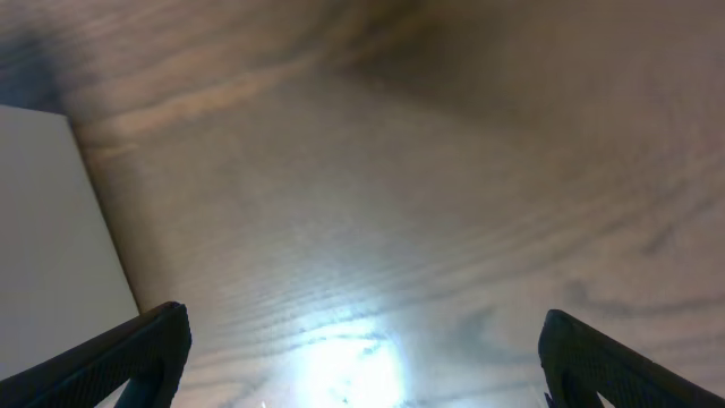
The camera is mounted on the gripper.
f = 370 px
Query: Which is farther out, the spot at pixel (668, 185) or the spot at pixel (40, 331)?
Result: spot at pixel (668, 185)
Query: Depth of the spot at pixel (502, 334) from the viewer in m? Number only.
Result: 0.240
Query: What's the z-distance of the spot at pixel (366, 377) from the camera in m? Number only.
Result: 0.251
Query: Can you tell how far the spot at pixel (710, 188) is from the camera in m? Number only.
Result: 0.221
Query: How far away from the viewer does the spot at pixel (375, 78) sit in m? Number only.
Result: 0.233
